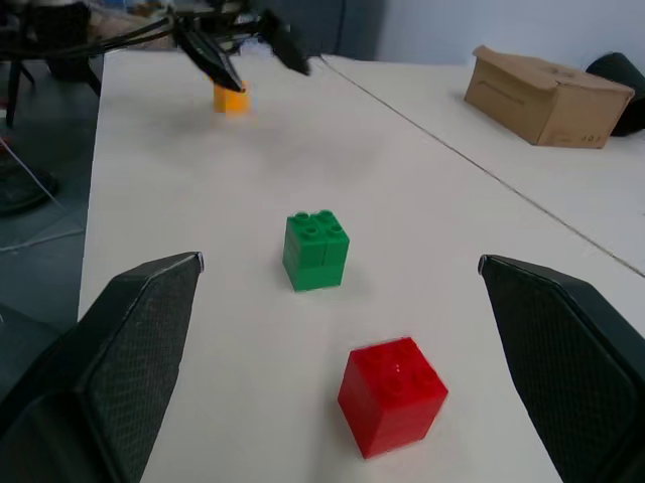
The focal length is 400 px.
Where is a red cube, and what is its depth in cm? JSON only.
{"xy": [393, 394], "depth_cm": 15.1}
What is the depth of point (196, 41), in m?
0.34
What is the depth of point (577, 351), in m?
0.07
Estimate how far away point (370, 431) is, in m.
0.16
